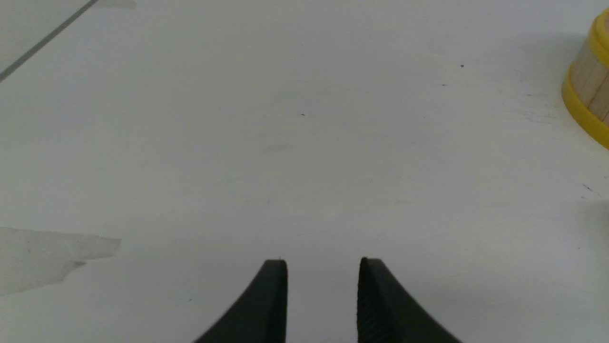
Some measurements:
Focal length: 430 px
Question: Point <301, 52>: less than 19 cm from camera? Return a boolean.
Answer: false

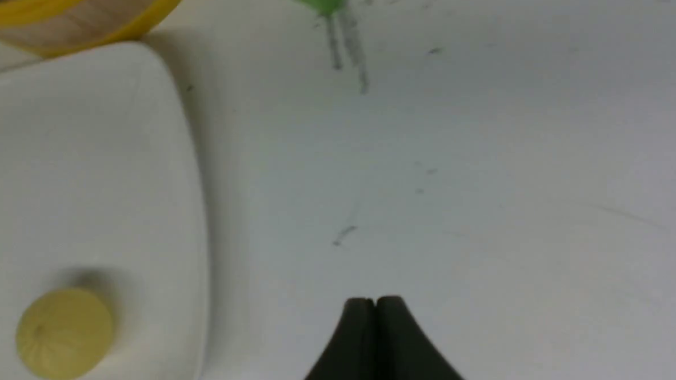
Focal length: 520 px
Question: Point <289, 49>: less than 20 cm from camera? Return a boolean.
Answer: false

